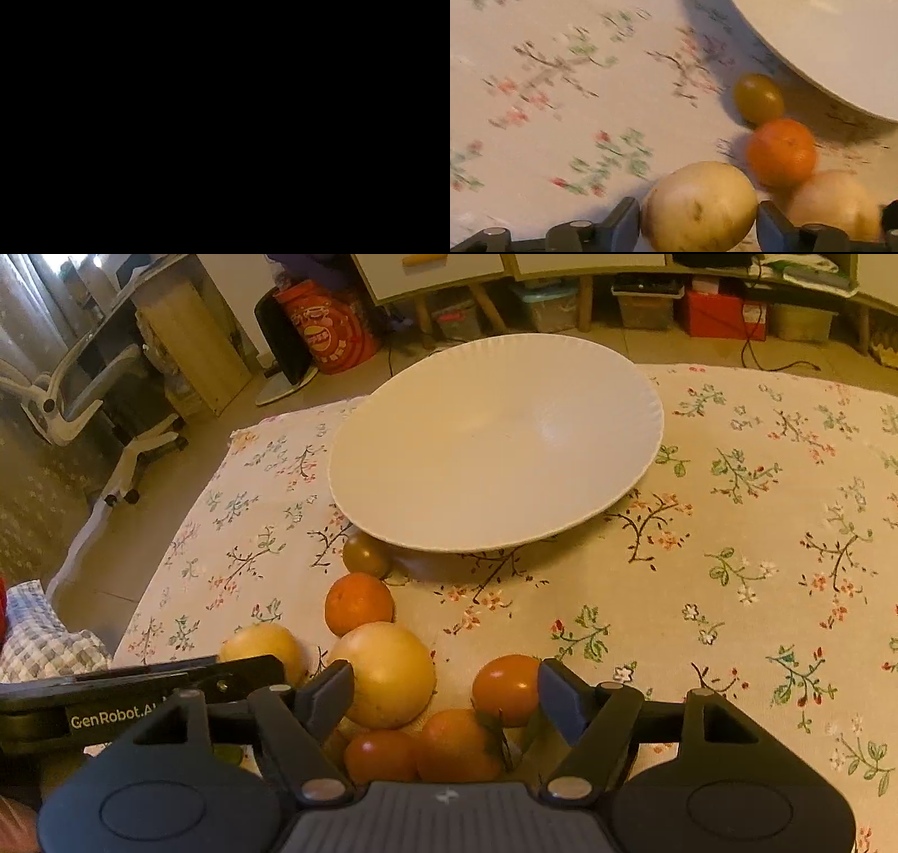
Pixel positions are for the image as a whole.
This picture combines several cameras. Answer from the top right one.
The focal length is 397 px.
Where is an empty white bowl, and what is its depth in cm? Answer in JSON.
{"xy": [831, 30], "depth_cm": 31.5}
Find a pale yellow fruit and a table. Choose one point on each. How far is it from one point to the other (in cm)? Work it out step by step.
Pale yellow fruit: pixel (700, 214), depth ≈ 13.2 cm
Table: pixel (508, 72), depth ≈ 20.5 cm
Offset in the image plane ≈ 12.3 cm
Depth offset = 20.5 - 13.2 = 7.3 cm
Total distance = √(offset in the image plane² + depth offset²) = √(12.3² + 7.3²) = 14.3 cm
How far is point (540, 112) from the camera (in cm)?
20.0
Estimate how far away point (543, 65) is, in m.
0.216
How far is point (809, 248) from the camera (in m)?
0.103
